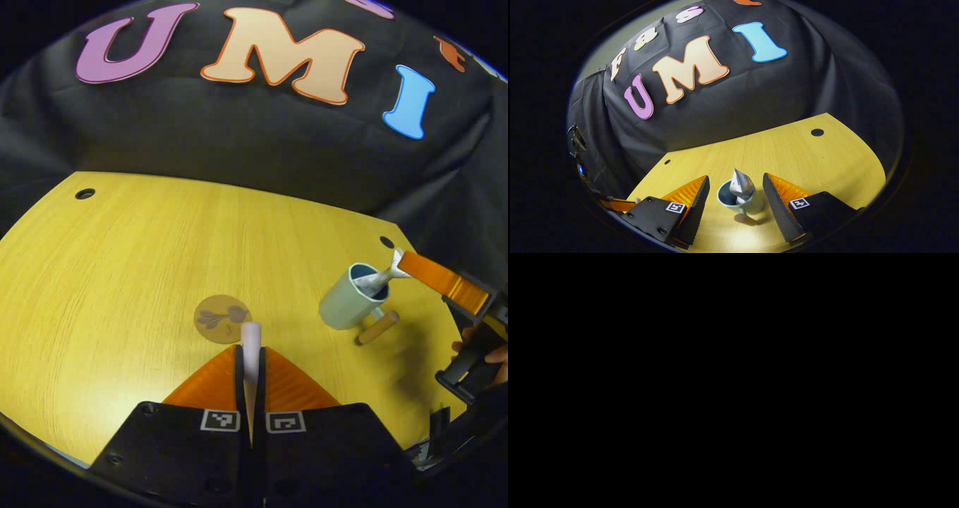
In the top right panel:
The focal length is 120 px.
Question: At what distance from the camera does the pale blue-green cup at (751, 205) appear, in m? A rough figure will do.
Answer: approx. 0.16 metres

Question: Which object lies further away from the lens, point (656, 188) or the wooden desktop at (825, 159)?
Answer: point (656, 188)

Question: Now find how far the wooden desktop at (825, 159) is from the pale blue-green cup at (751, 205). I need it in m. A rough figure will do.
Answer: approx. 0.25 metres

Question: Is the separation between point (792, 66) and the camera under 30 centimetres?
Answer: no

